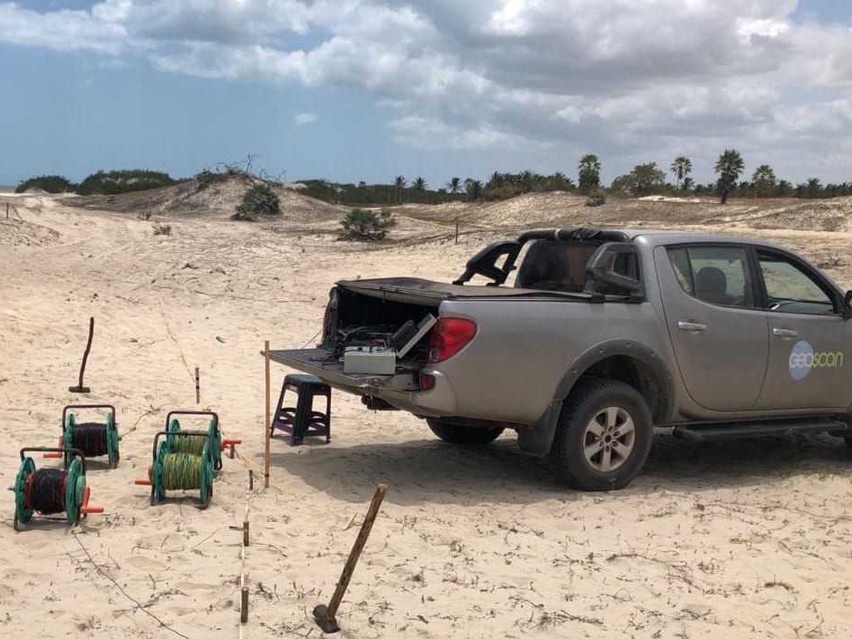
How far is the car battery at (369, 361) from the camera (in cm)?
634.0
